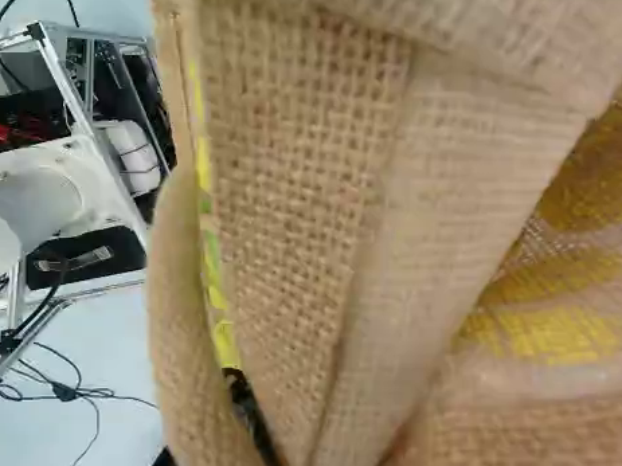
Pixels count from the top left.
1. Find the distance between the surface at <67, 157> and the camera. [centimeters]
60.2 centimeters
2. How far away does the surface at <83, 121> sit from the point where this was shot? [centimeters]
57.0 centimeters
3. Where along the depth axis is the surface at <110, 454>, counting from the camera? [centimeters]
190.8 centimeters
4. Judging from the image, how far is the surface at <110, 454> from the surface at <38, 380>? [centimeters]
69.7 centimeters
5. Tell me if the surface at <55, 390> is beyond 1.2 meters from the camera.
yes
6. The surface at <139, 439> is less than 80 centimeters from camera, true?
no
